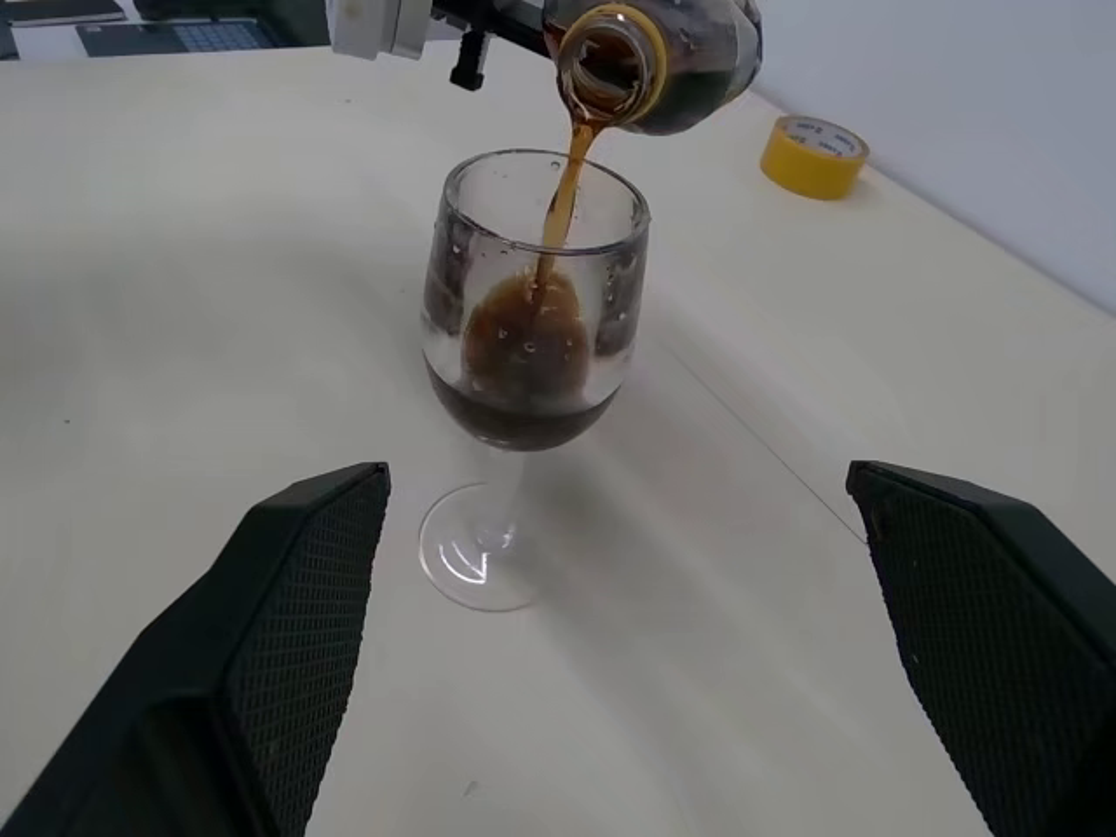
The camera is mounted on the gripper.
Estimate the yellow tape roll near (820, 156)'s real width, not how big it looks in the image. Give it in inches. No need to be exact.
Something like 3 in.

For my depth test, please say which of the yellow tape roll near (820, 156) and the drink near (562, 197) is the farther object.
That would be the yellow tape roll.

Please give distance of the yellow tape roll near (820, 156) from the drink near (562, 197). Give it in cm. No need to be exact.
47 cm or so.

